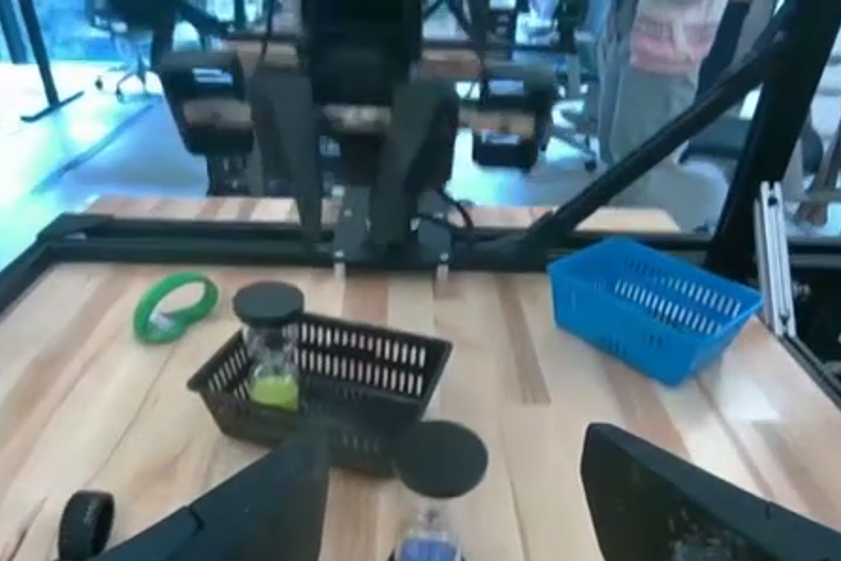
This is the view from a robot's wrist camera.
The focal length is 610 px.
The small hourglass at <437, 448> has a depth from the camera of 29.6 centimeters.
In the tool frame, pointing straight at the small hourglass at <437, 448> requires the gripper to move down.
